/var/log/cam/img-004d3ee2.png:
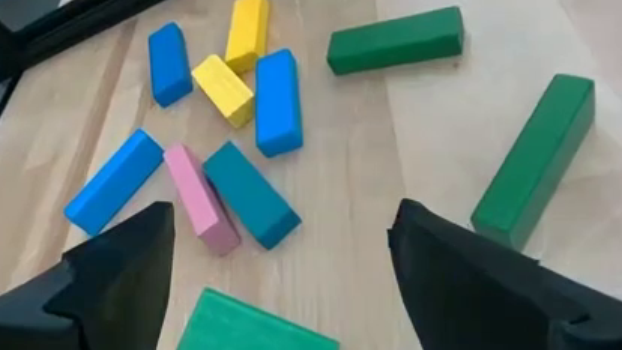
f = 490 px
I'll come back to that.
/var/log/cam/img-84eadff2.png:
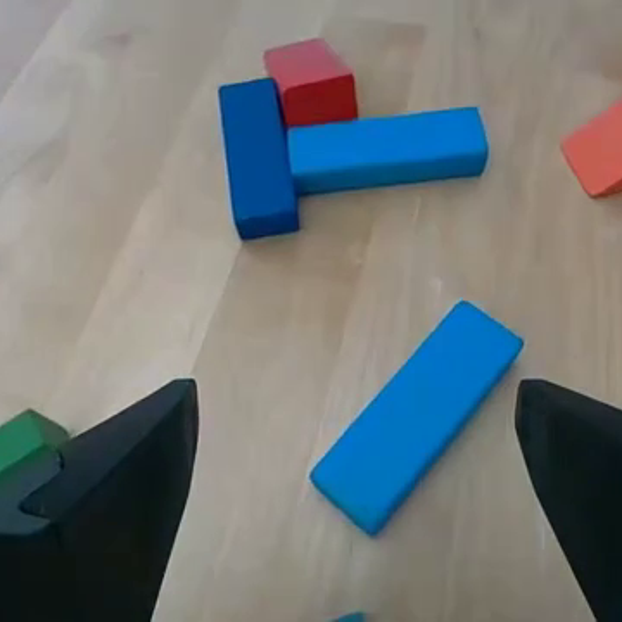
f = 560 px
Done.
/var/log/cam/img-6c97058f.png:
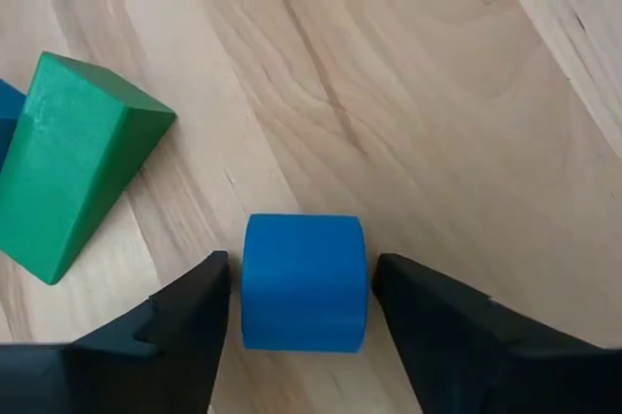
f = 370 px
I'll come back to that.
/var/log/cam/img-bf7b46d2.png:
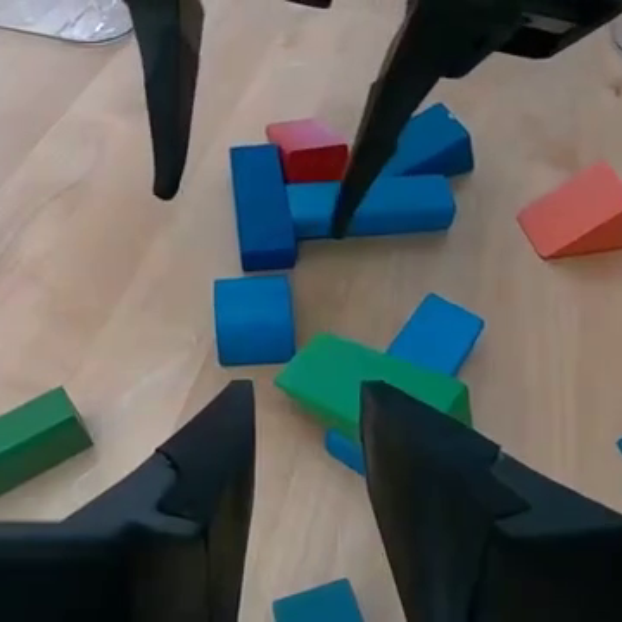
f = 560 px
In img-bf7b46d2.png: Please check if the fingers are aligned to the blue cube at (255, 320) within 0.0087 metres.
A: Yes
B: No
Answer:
B
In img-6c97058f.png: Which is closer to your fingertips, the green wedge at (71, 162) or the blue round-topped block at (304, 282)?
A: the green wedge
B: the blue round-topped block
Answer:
B
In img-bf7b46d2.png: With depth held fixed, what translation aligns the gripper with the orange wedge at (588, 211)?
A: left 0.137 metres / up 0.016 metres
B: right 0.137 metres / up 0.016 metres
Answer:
B
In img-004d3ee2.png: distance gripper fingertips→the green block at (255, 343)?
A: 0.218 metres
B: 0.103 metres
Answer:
B
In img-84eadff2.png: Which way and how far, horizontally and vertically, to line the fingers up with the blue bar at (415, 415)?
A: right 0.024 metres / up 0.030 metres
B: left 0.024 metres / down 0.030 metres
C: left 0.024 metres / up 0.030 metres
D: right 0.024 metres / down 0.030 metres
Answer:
D
